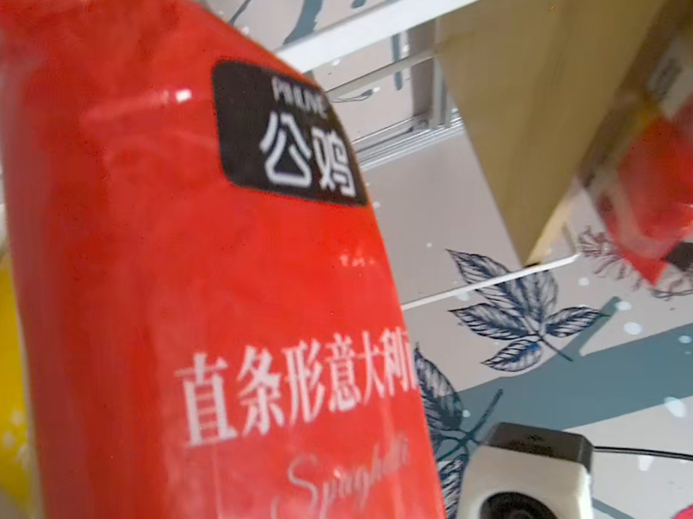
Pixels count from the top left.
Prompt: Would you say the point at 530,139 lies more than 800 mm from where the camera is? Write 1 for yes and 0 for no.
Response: 0

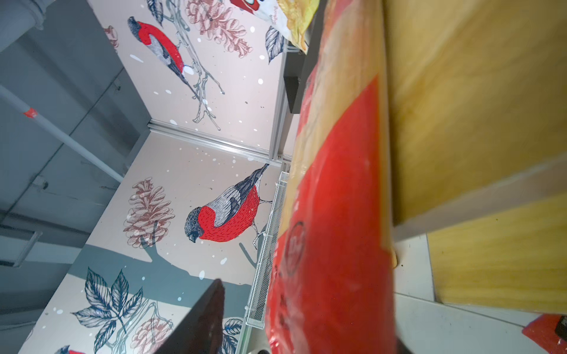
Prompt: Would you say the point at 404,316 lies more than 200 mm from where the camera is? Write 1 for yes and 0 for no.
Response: 1

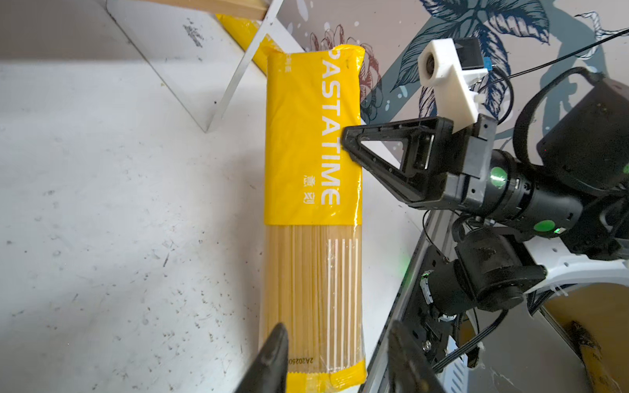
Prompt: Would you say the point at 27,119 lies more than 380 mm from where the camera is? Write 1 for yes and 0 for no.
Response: 0

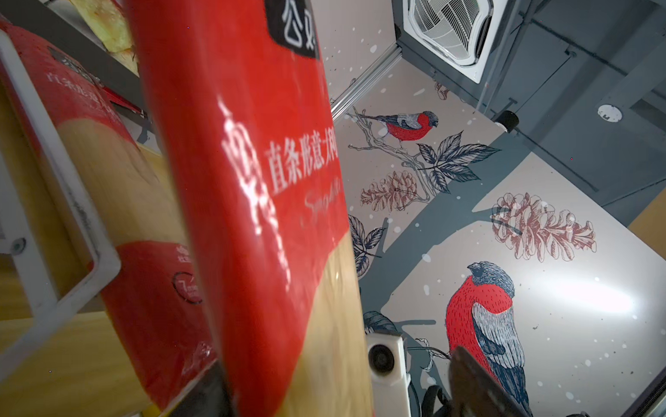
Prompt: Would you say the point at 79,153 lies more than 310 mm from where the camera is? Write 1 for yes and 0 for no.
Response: 0

